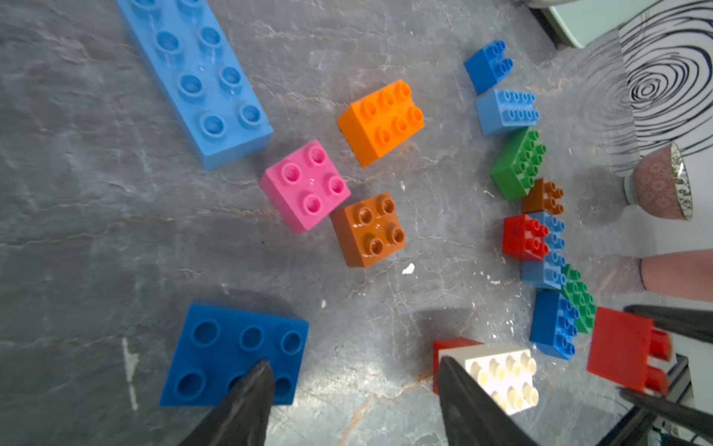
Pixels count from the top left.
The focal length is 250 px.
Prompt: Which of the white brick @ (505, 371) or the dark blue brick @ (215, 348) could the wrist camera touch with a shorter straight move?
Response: The dark blue brick.

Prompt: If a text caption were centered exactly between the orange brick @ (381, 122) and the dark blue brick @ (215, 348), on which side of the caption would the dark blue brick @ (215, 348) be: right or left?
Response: Left.

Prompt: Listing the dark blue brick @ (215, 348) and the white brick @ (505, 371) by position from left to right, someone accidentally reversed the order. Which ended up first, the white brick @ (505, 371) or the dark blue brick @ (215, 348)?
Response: The white brick.

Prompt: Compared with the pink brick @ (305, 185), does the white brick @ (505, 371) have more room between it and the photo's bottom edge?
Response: No.

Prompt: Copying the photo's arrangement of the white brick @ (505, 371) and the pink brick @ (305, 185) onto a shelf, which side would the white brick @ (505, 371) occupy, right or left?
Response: Right.

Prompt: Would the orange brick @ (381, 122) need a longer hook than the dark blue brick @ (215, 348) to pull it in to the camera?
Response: Yes.

